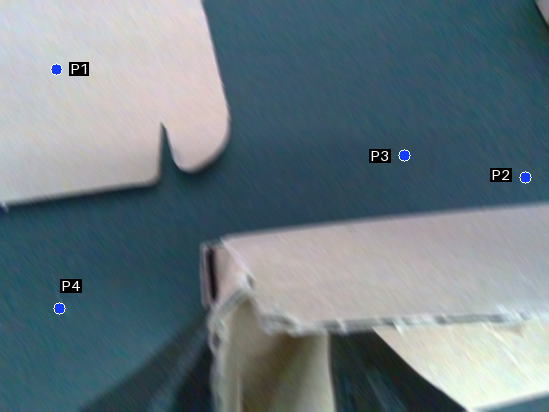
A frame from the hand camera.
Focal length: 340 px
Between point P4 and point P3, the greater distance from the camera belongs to point P3.
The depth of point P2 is 0.38 metres.
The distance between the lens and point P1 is 0.29 metres.
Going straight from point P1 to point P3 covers 0.34 metres.
